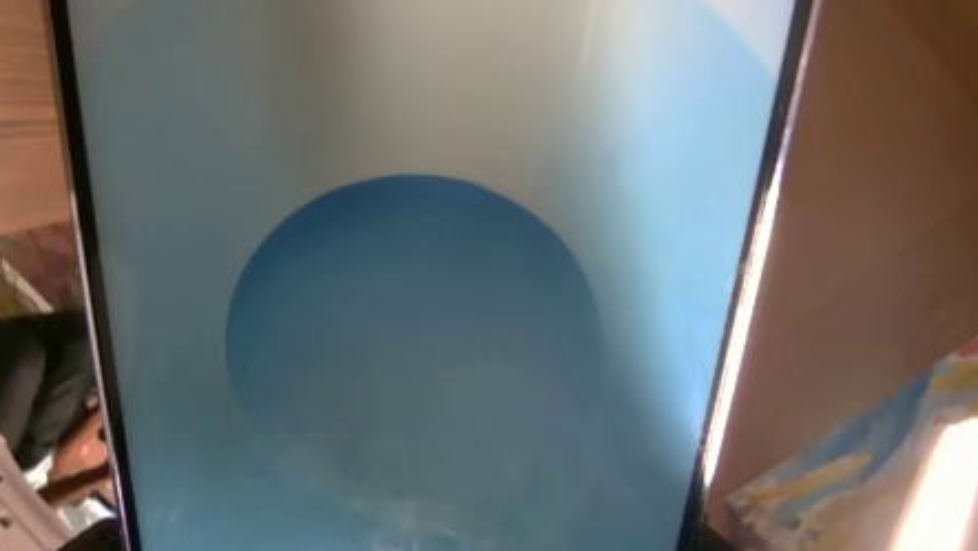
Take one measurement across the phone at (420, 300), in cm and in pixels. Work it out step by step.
Actual span ≈ 6.8 cm
Edges: (91, 300), (751, 300)
Apparent span = 751 - 91 = 660 px
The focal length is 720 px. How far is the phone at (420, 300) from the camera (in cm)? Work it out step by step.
Depth = focal length * actual span / apparent span = 720 * 6.8 / 660 = 7.4 cm
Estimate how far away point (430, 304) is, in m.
0.07
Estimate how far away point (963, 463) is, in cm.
197.4
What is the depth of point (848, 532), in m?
2.33
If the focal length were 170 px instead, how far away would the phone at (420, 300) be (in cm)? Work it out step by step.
Depth = focal length * actual span / apparent span = 170 * 6.8 / 660 = 1.8 cm
